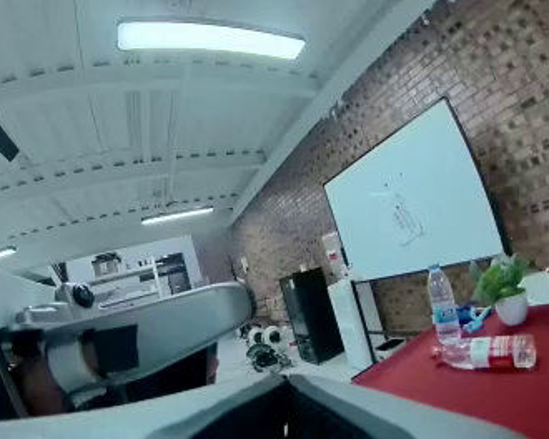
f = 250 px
greater camera distance (the spot at 276,35, the spot at 513,341): The spot at 276,35
the fallen bottle depth value: 0.36 metres
